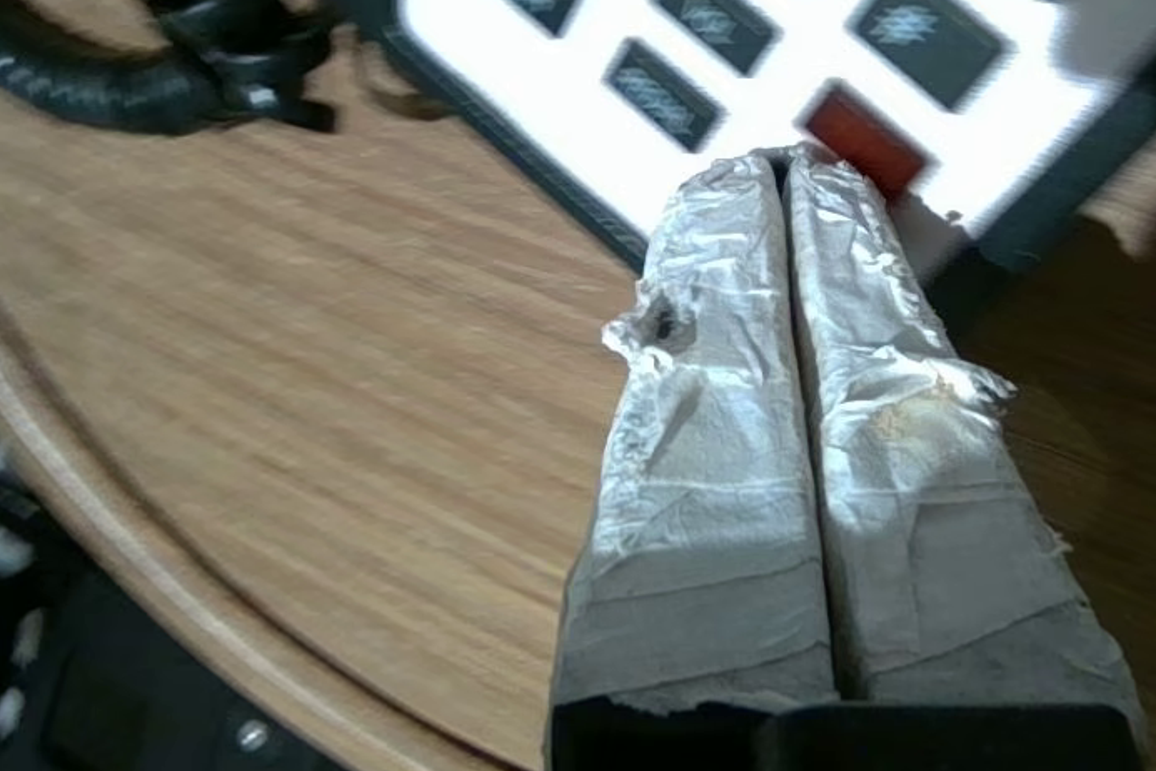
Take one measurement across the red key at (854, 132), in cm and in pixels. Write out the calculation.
Physical size ~ 1.4 cm
Endpoints: (817, 100), (911, 181)
Size in pixels = sqrt((911 - 817)**2 + (181 - 100)**2) = 124 px
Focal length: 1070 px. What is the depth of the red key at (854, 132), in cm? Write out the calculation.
Distance from the camera = focal length * physical size / size in pixels = 1070 * 1.4 / 124 = 12.1 cm
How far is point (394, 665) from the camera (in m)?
0.22
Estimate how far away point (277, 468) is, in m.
0.22
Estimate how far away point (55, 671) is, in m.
0.49
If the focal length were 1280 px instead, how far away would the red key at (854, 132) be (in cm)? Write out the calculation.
Distance from the camera = focal length * physical size / size in pixels = 1280 * 1.4 / 124 = 14.5 cm
